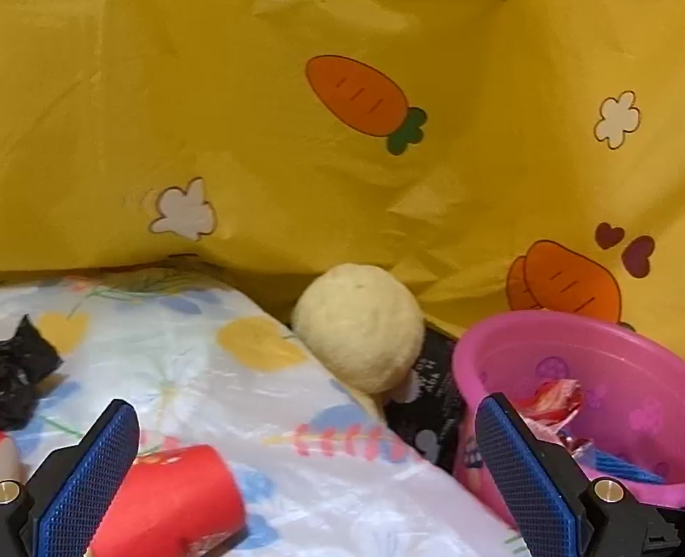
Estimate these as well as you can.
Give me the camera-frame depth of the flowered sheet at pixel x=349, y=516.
~9.1 inches
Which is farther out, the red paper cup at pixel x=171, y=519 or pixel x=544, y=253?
pixel x=544, y=253
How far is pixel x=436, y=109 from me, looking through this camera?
~20.4 inches
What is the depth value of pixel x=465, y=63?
~19.4 inches
